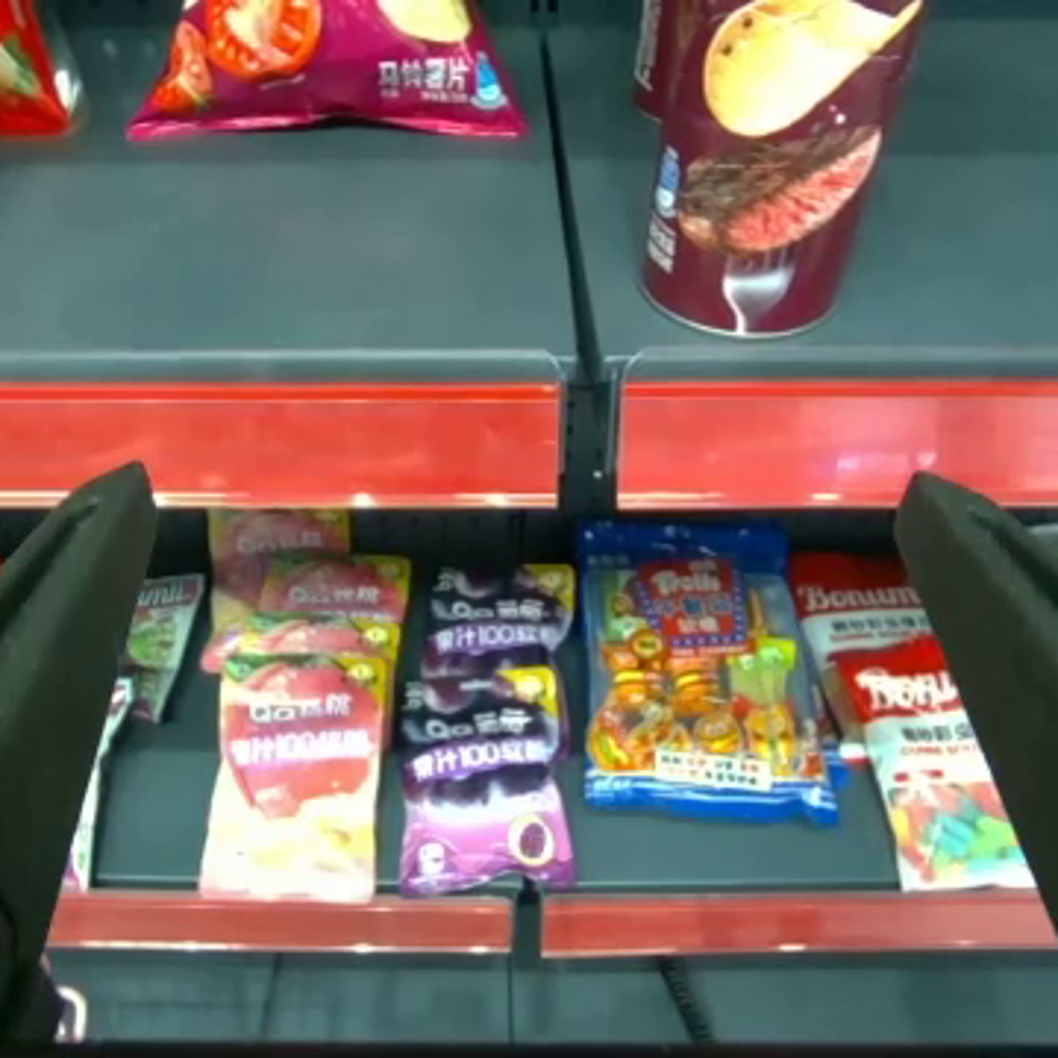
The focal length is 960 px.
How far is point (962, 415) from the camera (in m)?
0.288
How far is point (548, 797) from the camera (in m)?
0.630
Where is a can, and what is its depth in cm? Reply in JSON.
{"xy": [786, 74], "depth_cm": 24.8}
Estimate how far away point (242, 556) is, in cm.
78.2
